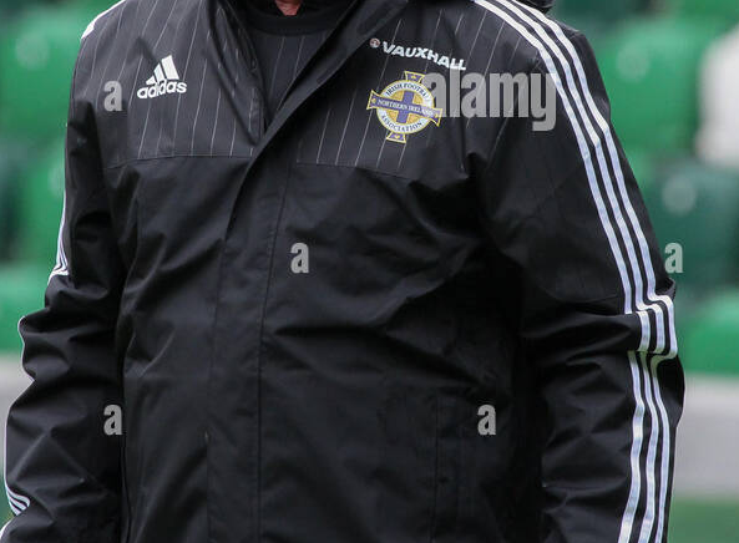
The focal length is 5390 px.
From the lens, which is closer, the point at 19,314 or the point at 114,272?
the point at 114,272

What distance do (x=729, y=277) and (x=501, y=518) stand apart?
341 inches

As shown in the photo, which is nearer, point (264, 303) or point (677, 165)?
point (264, 303)

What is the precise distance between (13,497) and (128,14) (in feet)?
1.63

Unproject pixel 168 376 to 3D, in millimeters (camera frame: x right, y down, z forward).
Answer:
(-187, 98, 5024)

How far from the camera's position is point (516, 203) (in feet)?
16.3

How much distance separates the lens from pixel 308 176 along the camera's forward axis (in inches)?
197

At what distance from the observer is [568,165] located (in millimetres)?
5012

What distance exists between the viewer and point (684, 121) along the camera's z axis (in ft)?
46.6

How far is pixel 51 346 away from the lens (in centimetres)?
528

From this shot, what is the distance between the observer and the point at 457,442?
500 centimetres

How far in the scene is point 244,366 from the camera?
496 centimetres

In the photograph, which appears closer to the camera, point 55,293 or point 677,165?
point 55,293

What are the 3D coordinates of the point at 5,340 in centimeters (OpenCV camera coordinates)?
(-94, 18, 1396)

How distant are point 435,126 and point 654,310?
0.92 ft

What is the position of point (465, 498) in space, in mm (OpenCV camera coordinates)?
(89, 211, 5005)

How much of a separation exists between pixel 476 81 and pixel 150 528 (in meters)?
0.53

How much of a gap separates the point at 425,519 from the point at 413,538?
23 millimetres

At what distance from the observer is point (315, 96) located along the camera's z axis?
5043mm

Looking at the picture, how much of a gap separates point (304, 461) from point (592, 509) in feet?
0.88

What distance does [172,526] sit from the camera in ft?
16.6
